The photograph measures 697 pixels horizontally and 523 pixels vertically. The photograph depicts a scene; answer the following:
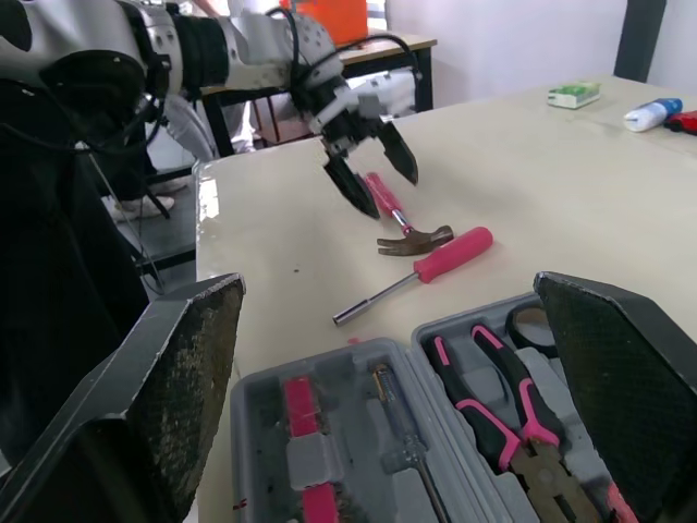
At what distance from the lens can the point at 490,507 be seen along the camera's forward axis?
203 mm

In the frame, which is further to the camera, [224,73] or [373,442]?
[224,73]

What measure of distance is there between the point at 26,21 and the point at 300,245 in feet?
0.903

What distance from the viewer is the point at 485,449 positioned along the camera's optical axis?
0.751ft

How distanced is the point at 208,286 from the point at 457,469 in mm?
188

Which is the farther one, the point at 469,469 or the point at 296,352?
the point at 296,352

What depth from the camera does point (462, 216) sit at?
0.452m

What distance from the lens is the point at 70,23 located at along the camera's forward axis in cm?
27.5

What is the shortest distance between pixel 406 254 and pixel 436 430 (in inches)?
7.66

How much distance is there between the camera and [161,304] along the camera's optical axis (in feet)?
0.237

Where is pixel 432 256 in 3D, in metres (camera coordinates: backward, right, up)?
(-0.370, 0.073, 0.008)

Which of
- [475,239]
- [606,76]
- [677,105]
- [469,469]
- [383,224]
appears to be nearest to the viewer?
[469,469]

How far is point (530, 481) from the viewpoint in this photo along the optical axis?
0.695ft

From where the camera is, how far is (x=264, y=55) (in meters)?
0.370

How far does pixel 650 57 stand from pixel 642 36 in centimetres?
4.3

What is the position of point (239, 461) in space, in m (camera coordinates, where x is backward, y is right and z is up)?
(-0.243, -0.063, -0.112)

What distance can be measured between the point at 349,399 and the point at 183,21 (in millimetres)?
319

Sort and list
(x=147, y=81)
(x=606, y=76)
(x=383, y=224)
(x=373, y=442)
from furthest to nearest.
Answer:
1. (x=606, y=76)
2. (x=383, y=224)
3. (x=147, y=81)
4. (x=373, y=442)

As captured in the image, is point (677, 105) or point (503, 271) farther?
point (677, 105)

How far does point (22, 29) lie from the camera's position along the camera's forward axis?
0.265 m

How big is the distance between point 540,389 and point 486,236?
0.163 metres

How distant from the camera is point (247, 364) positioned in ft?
1.070

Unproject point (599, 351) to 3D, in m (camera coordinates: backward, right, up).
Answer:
(-0.077, 0.046, -0.016)
